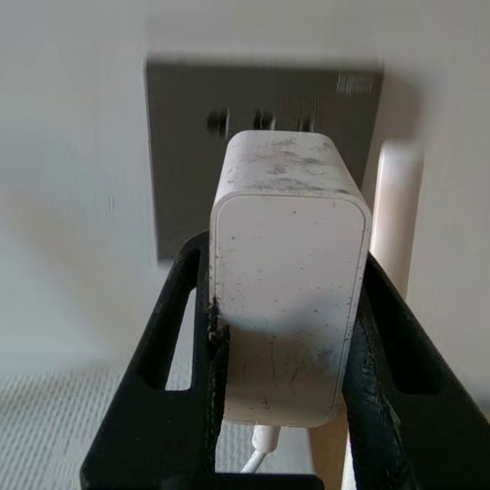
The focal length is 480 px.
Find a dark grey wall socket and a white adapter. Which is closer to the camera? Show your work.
Dark grey wall socket: pixel (211, 99), depth ≈ 18.4 cm
White adapter: pixel (292, 216), depth ≈ 8.6 cm
Comparison: 8.6 < 18.4
Closer: white adapter
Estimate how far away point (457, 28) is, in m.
0.185
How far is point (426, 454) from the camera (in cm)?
6.7
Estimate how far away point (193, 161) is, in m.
0.198
